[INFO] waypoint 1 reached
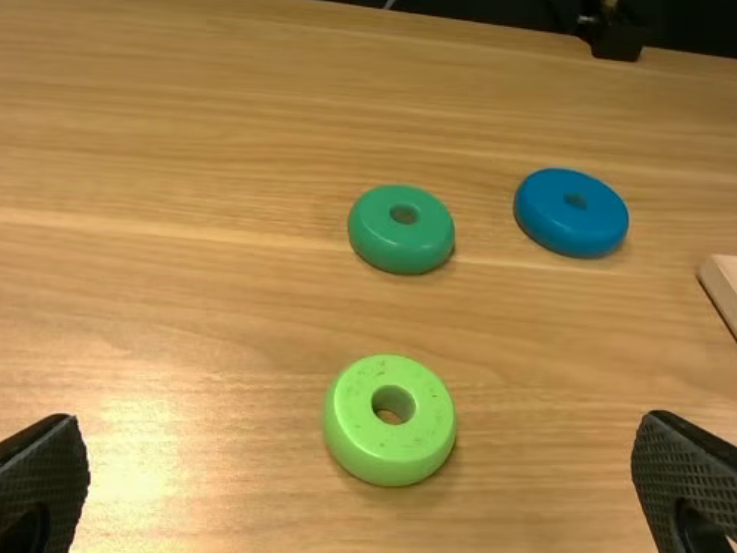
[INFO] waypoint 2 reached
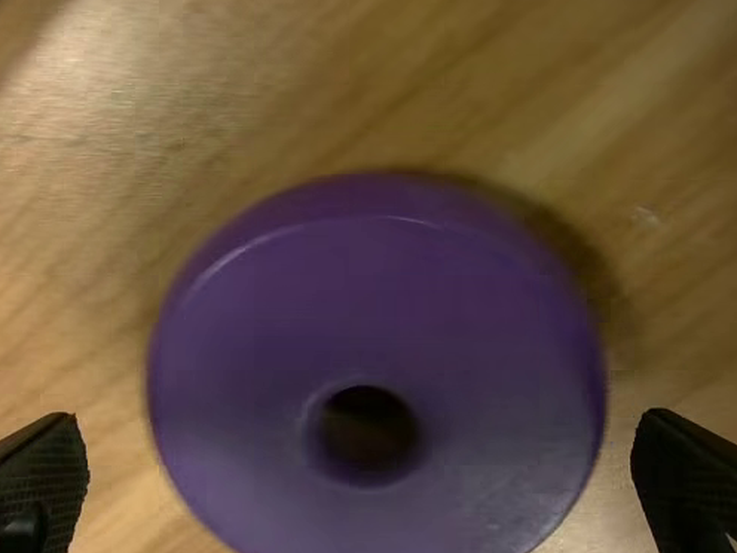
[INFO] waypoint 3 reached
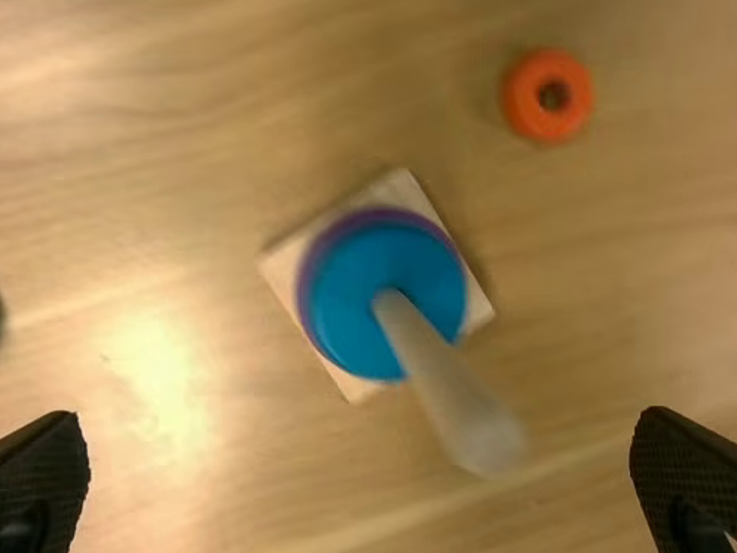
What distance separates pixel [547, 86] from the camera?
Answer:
0.278 m.
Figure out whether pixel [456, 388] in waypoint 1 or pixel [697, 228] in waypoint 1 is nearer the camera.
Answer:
Pixel [456, 388] in waypoint 1.
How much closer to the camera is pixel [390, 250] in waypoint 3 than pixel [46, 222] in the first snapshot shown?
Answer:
0.063 m.
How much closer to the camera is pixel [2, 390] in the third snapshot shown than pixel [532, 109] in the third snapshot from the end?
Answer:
0.178 m.
